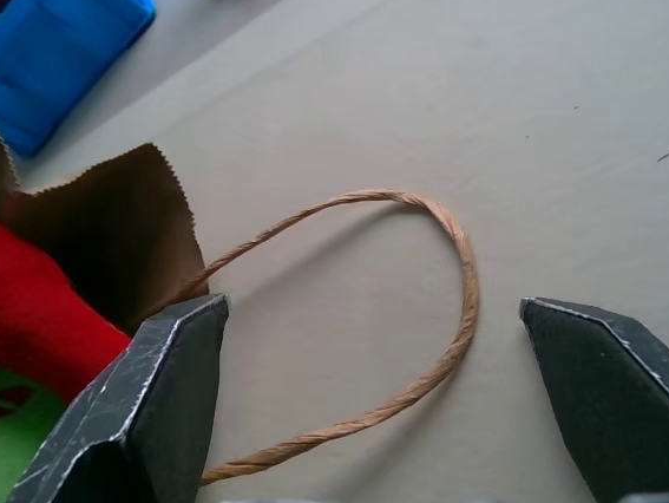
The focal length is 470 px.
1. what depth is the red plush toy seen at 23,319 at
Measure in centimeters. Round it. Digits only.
12
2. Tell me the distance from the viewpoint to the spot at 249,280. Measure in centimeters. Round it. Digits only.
16
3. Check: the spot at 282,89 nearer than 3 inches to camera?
no
